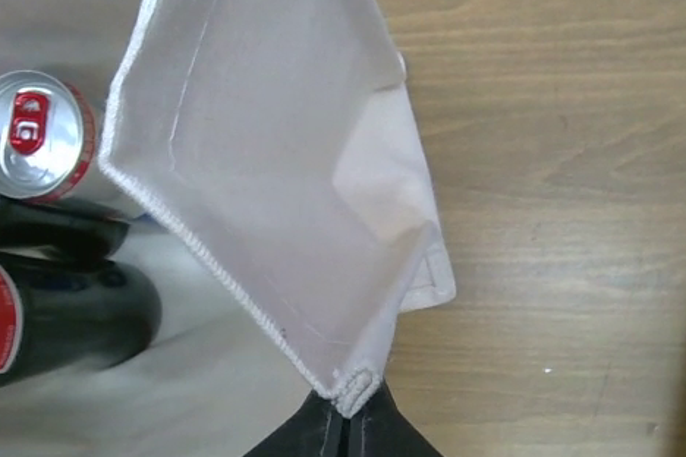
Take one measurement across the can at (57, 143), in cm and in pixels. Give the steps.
Actual size ≈ 4.7 cm
Edge pixels: (48, 201), (68, 84)
Size in pixels = √((68 − 48)² + (201 − 84)²) = 119 px
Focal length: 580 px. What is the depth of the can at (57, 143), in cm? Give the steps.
Distance from the camera = focal length × actual size ÷ size in pixels = 580 × 4.7 ÷ 119 = 22.9 cm
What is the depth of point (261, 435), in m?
0.349
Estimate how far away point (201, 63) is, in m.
0.115
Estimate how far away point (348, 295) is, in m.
0.140
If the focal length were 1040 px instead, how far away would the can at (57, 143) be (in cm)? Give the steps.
Distance from the camera = focal length × actual size ÷ size in pixels = 1040 × 4.7 ÷ 119 = 41.1 cm
